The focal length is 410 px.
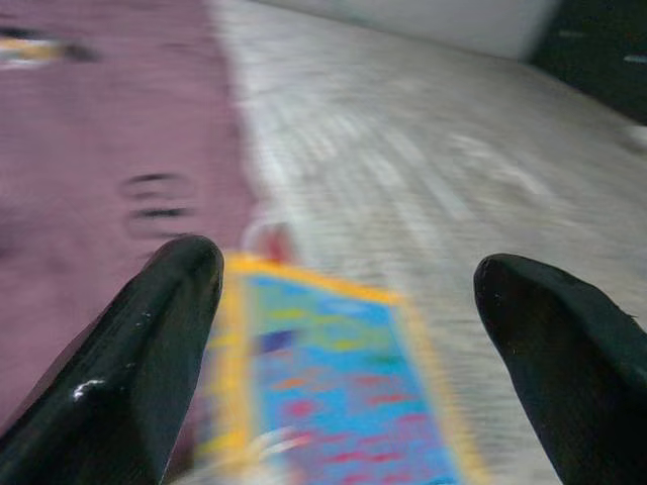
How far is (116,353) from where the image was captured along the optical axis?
0.06 metres

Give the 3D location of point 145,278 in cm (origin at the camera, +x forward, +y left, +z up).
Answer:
(7.6, 3.3, -0.7)

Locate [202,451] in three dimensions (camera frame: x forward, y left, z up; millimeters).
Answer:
(194, 58, -99)

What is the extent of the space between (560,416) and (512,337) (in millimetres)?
19

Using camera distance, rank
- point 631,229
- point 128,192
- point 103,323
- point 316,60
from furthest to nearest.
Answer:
point 316,60 > point 631,229 > point 128,192 > point 103,323

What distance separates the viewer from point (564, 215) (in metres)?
0.59

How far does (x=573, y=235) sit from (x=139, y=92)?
0.59 m

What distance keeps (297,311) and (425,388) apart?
0.351 ft

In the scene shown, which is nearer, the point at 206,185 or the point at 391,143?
the point at 206,185

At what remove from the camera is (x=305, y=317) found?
0.30 m

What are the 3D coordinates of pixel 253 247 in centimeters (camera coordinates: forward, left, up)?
(33.8, 5.9, -0.4)

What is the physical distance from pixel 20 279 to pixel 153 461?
20.0cm

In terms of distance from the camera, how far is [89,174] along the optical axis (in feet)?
1.18

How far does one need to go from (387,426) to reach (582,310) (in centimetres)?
21.2

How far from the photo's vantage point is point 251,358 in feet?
0.81

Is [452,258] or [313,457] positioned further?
[452,258]

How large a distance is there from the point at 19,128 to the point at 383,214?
1.242 ft

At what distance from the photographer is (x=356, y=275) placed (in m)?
0.38

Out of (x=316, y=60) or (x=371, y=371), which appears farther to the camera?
(x=316, y=60)

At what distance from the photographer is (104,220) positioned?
12.50 inches

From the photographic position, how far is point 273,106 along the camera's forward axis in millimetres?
647

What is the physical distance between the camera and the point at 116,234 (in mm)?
309

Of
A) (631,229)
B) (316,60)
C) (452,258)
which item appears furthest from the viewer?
(316,60)
